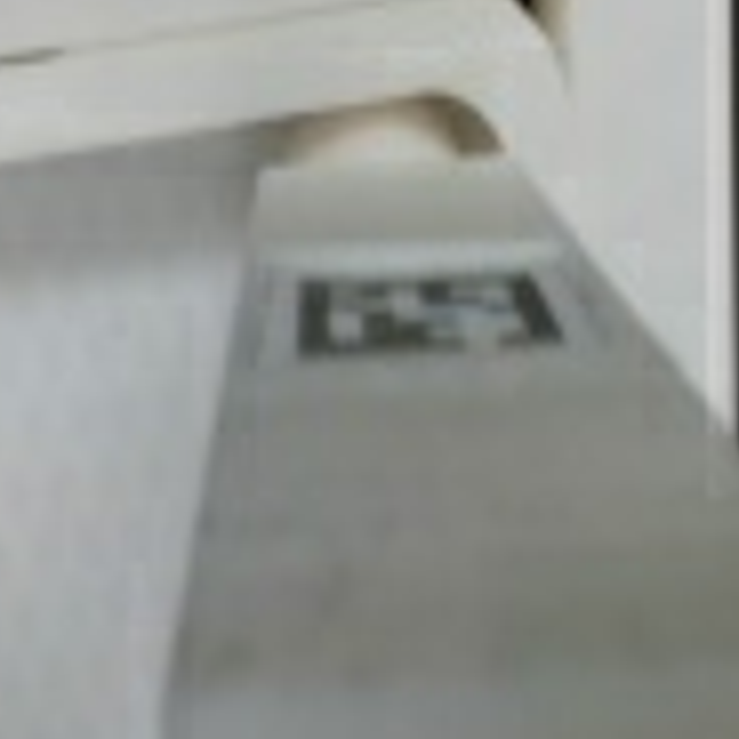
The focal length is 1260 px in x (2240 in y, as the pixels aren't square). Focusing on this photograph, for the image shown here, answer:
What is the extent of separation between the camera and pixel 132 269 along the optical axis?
0.190 m

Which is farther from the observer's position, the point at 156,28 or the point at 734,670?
the point at 156,28

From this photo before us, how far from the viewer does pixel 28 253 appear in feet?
0.618

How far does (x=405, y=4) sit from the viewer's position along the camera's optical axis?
0.521 feet

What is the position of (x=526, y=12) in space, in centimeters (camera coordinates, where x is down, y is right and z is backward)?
(-2.6, 2.0, -16.3)

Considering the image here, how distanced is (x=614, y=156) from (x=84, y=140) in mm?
68

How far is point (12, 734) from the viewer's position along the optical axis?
20.0 centimetres

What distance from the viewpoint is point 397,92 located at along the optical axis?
16.0 cm

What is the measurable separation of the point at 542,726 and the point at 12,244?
0.137 metres

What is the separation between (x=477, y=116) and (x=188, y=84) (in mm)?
37

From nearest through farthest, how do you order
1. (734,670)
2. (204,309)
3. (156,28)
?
(734,670) < (156,28) < (204,309)

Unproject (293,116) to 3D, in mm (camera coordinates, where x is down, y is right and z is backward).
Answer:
(-18, -10, -164)

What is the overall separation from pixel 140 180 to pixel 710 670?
133 mm

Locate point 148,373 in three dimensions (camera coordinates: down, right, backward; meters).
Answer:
(0.000, -0.033, -0.192)

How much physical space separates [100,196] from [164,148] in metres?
0.010

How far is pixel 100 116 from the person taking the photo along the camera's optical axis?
0.521 feet

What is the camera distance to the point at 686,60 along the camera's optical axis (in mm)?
162

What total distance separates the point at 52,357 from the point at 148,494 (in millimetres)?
18

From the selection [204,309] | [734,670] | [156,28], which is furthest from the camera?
[204,309]

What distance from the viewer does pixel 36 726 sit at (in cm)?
20.0

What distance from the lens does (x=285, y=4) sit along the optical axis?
158mm

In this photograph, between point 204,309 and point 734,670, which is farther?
point 204,309
